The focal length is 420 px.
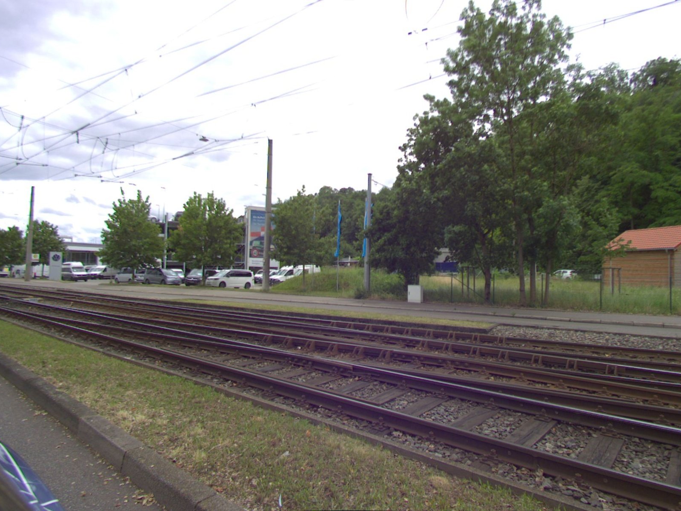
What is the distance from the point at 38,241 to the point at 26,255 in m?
2.52

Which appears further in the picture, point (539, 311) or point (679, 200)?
point (679, 200)

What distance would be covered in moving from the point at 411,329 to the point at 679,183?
4718 centimetres

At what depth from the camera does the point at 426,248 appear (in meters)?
23.8

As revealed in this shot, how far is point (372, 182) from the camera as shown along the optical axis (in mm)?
27356

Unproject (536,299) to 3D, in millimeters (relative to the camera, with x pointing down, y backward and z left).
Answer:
(2107, -20755, -9726)

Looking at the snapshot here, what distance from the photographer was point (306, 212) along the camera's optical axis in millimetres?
30986

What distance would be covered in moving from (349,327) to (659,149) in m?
62.7

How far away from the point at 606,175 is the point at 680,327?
42.1m

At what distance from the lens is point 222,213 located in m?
38.6

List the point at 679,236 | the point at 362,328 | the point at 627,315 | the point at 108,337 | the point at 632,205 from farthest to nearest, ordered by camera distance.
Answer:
the point at 632,205, the point at 679,236, the point at 627,315, the point at 362,328, the point at 108,337

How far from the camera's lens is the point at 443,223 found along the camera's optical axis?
2201 cm

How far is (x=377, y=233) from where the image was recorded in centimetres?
2592

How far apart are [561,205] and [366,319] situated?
9.10 meters

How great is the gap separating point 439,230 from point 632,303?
9.66 metres

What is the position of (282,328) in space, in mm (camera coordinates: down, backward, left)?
(1948, -11798, 1588)

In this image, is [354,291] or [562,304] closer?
[562,304]

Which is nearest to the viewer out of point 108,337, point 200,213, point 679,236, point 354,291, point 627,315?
point 108,337

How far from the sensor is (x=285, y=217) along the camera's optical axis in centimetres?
3005

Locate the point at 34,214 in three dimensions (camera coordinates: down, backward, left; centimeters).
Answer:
(-484, -5261, 3718)

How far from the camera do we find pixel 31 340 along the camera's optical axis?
833 cm

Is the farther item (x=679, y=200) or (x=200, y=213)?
(x=679, y=200)

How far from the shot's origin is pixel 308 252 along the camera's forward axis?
1183 inches
